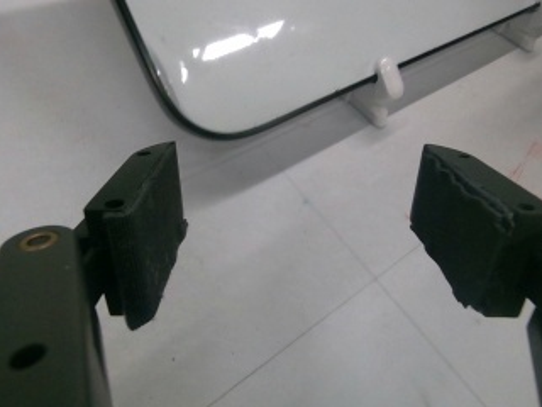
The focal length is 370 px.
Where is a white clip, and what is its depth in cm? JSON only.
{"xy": [371, 97], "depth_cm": 21.0}
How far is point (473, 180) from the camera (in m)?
0.087
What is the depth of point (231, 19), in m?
0.158
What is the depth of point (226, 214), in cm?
17.6
